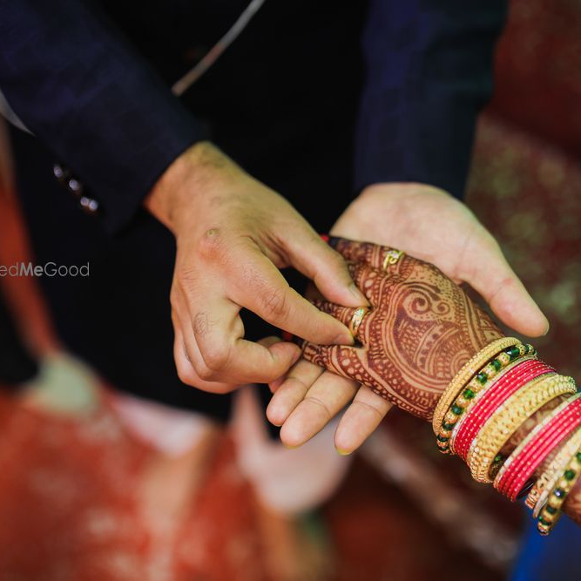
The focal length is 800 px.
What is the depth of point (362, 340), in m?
0.436
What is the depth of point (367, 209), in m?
0.504
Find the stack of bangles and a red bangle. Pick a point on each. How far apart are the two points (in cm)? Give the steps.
Stack of bangles: at (503, 415), depth ≈ 38.5 cm
Red bangle: at (544, 445), depth ≈ 37.3 cm
Difference in the image plane ≈ 2.1 cm
Depth difference = 38.5 - 37.3 = 1.2 cm
Total distance = sqrt(difference in the image plane^2 + depth difference^2) = sqrt(2.1^2 + 1.2^2) = 2.4 cm
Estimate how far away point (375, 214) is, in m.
0.501
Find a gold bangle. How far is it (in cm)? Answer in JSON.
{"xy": [576, 470], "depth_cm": 36.6}
